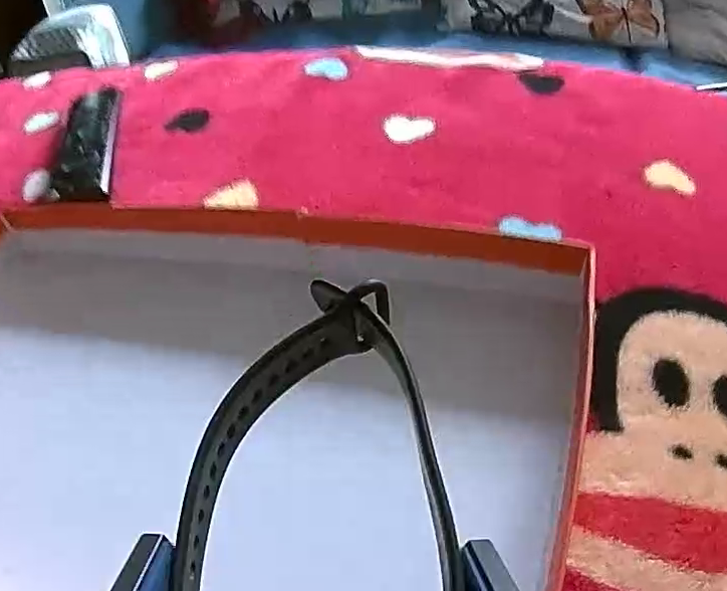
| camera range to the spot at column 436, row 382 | 21.4 cm |
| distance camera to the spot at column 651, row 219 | 27.7 cm |
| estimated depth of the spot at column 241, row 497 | 18.9 cm |
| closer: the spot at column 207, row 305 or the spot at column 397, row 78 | the spot at column 207, row 305 |
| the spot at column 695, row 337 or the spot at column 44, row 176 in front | the spot at column 695, row 337 |
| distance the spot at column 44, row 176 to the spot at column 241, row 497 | 28.8 cm |
